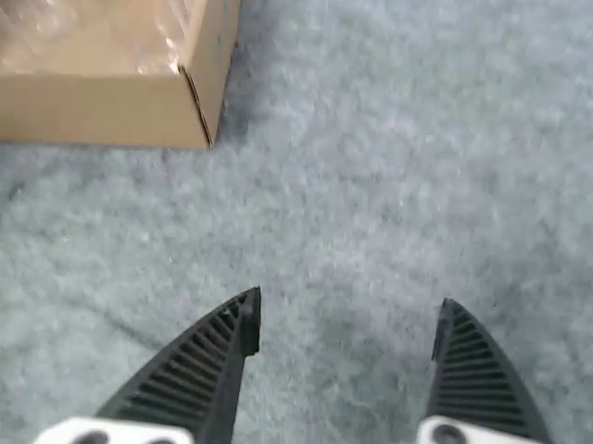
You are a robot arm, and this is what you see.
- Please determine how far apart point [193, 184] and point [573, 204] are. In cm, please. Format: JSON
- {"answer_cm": 18.8}
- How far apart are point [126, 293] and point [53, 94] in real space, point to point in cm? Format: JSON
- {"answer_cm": 9.2}
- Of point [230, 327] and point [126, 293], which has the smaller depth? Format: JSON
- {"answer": "point [230, 327]"}
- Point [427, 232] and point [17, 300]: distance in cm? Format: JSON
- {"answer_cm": 18.7}
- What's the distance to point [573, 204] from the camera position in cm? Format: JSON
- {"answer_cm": 20.5}
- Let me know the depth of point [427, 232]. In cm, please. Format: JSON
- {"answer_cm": 19.9}
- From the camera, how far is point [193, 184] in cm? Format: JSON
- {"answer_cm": 21.1}
